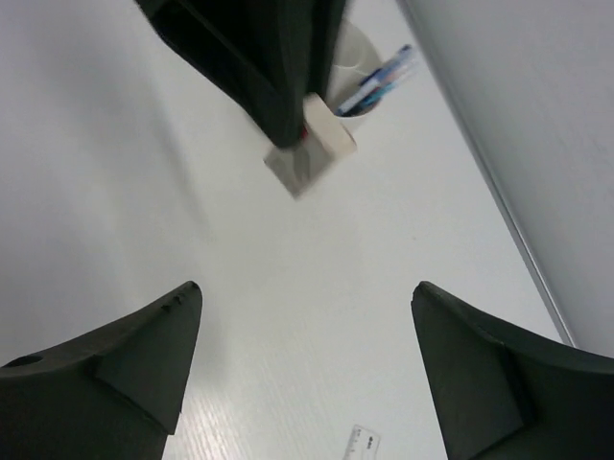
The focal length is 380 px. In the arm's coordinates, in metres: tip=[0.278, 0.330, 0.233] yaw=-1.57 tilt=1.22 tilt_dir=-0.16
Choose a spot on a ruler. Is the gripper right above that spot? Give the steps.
Ruler: pixel (363, 443)
Going straight down, the gripper lands at: (207, 336)
Offset right in the picture ≈ 0.168 m
Offset up in the picture ≈ -0.104 m
Picture right, in the arm's axes = (cos(yaw), sin(yaw)) = (cos(-1.57), sin(-1.57)) = (0.001, -1.000)
Picture up, in the arm's axes = (-sin(yaw), cos(yaw)) = (1.000, 0.001)
Move = offset right * picture right + offset up * picture up = 0.168 * (0.001, -1.000) + (-0.104) * (1.000, 0.001) = (-0.104, -0.168) m
Goal = tip + move = (0.278, 0.330) + (-0.104, -0.168) = (0.174, 0.162) m
Length of the move = sqrt((-0.104)^2 + (-0.168)^2) = 0.198 m
Lined up (within 0.02 m)? 0.198 >= 0.02, so no
